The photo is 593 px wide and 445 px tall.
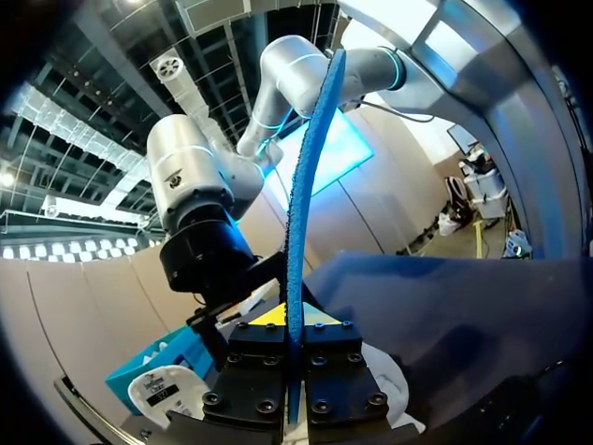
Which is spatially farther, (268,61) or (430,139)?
(430,139)

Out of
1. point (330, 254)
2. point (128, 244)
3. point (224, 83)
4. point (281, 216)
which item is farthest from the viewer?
point (128, 244)

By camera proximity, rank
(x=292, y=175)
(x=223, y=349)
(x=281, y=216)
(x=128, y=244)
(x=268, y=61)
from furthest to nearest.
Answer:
(x=128, y=244)
(x=281, y=216)
(x=292, y=175)
(x=268, y=61)
(x=223, y=349)

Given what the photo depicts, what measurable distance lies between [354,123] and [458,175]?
5.290 ft

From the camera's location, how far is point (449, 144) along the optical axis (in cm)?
192.2

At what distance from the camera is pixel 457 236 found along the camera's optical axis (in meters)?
1.571

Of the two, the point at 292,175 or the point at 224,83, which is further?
the point at 224,83

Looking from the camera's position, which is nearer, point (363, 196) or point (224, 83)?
point (363, 196)

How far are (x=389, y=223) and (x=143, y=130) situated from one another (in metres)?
5.063

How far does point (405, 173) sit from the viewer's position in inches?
87.23

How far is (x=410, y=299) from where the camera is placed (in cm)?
28.1

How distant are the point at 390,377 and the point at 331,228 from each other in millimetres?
2025

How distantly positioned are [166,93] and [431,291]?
476.5cm

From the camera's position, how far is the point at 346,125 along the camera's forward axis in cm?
172.5

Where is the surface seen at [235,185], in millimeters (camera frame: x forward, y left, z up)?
(298, 96, 58)

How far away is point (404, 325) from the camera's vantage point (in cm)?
23.3

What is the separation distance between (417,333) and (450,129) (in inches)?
93.77

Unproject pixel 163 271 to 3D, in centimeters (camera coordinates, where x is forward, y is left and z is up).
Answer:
(210.1, 174.1, -62.9)

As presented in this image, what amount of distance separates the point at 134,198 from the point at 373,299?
615.4 cm

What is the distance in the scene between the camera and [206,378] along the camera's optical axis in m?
0.373

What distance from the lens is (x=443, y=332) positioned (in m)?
0.164

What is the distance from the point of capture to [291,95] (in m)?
0.316

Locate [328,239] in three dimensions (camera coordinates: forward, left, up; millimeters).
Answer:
(2094, -345, -185)
